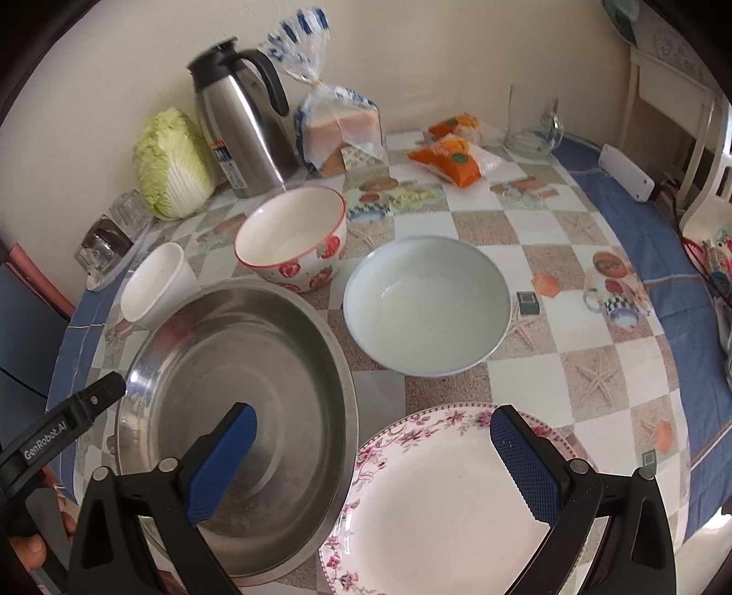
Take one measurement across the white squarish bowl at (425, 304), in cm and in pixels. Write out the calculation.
True size ≈ 11.3 cm
Opposite edges: (343, 306), (511, 306)
Size in pixels = 511 - 343 = 168 px
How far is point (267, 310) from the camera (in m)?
0.208
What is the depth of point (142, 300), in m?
0.281
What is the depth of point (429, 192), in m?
0.321
